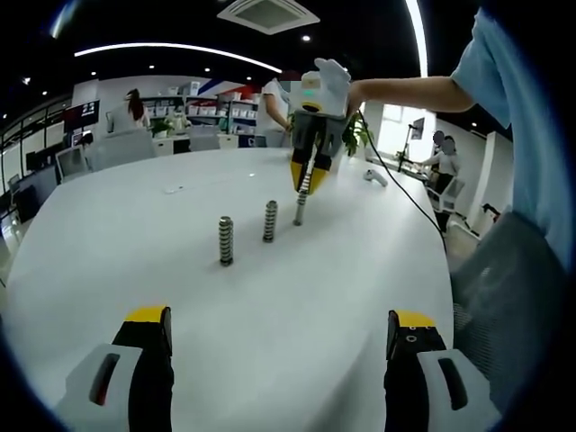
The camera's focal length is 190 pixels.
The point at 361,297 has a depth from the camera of 19 cm.
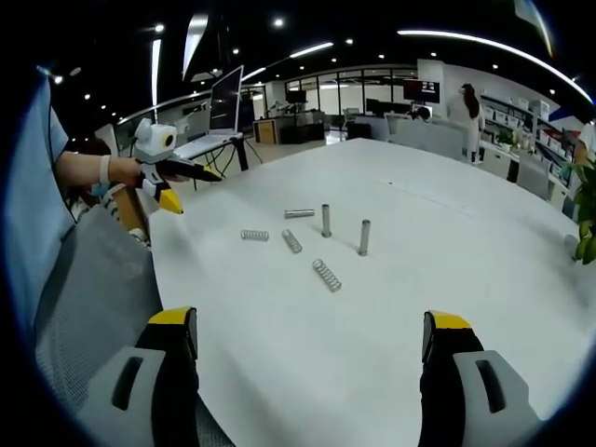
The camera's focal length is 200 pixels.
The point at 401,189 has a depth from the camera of 48 cm.
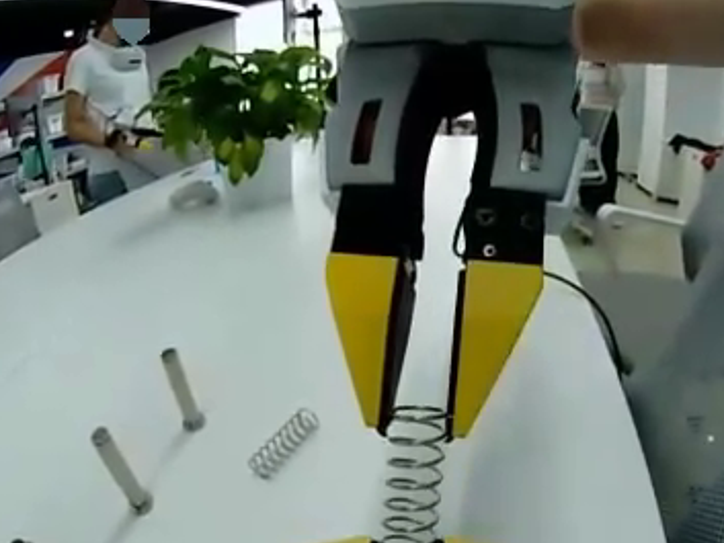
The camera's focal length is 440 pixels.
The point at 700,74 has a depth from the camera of 315 cm.
